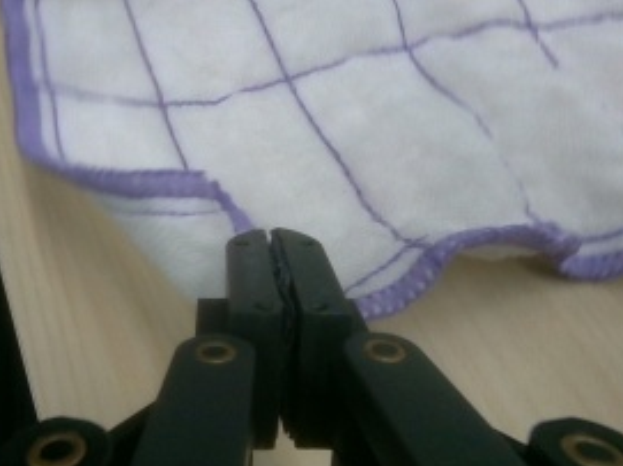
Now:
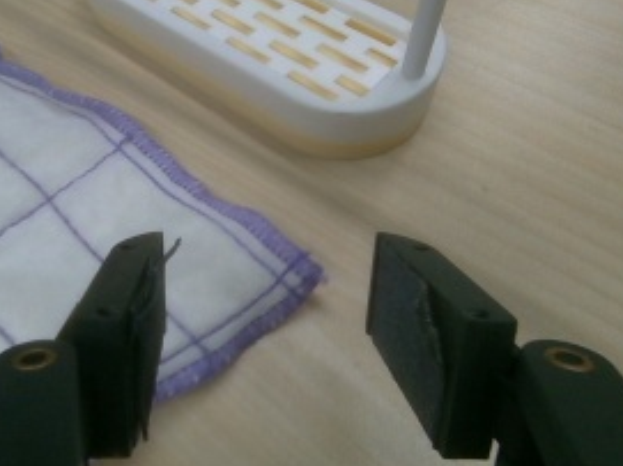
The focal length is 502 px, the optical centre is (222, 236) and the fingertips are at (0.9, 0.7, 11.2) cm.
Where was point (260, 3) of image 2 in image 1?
out of view
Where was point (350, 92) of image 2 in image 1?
out of view
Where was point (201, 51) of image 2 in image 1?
out of view
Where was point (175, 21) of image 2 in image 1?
out of view
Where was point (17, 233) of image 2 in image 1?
[619, 28]
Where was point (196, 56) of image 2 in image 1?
out of view
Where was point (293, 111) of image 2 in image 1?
out of view
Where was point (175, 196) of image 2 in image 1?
out of view
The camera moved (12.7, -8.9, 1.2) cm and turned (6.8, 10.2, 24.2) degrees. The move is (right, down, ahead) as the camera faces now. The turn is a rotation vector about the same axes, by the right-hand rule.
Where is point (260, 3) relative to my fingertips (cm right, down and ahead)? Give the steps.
Match in image 1: out of view, so can't triangulate
Depth by eye ≈ 20.5 cm
Right of the camera = (x - centre x) · depth / focal length = (260 - 222) · 20.5 / 502 = 1.6 cm
Down from the camera = (y - centre y) · depth / focal length = (3 - 236) · 20.5 / 502 = -9.5 cm
Offset = (right, down, depth) - fingertips = (1.6, -9.5, 20.5) - (0.9, 0.7, 11.2) = (0.7, -10.2, 9.3) cm
Between the fingers? no
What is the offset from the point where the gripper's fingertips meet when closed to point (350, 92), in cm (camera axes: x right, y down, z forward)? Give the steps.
Match in image 1: out of view, so can't triangulate
Depth by eye ≈ 17.7 cm
Right of the camera = (x - centre x) · depth / focal length = (350 - 222) · 17.7 / 502 = 4.5 cm
Down from the camera = (y - centre y) · depth / focal length = (92 - 236) · 17.7 / 502 = -5.1 cm
Offset = (right, down, depth) - fingertips = (4.5, -5.1, 17.7) - (0.9, 0.7, 11.2) = (3.6, -5.8, 6.5) cm
Between the fingers? no
